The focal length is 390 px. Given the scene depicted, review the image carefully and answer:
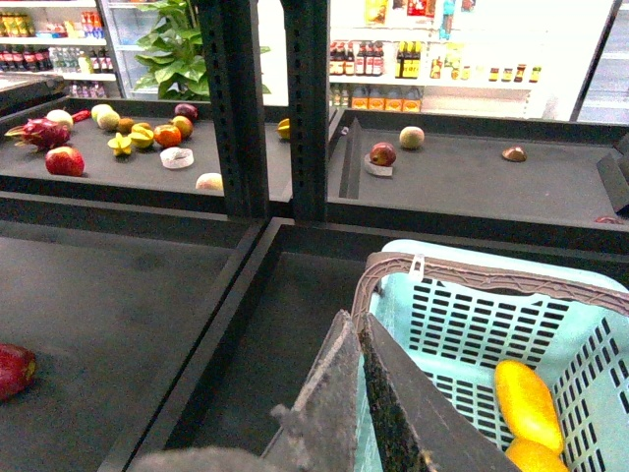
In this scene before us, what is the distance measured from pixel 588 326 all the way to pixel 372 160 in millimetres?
818

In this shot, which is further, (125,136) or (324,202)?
(125,136)

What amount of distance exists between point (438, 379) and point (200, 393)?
333 mm

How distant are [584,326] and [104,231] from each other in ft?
3.098

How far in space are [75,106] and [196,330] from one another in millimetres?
1600

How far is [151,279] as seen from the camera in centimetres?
77.8

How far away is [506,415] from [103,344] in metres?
0.605

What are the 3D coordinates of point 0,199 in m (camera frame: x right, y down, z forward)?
(-0.755, -0.102, 0.934)

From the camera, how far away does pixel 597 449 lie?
1.341 feet

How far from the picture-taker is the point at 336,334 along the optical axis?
0.294 ft

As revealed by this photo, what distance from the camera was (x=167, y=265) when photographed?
2.672 ft

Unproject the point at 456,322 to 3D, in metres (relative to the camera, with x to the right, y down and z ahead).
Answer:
(0.197, 0.112, 0.544)

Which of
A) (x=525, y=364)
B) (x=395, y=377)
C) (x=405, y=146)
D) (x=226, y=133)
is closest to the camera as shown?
(x=395, y=377)

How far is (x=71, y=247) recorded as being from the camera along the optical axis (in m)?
0.873

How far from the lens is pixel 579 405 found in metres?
0.458

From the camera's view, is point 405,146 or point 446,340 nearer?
point 446,340

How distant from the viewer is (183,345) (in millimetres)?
556

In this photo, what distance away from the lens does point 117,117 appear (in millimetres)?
1523

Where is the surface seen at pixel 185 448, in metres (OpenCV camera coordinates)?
(-0.160, 0.256, 0.482)

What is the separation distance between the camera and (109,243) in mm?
886

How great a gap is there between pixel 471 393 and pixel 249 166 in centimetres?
57.1

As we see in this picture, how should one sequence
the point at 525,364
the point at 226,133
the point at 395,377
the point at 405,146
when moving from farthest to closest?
the point at 405,146
the point at 226,133
the point at 525,364
the point at 395,377

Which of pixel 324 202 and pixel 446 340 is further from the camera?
pixel 324 202
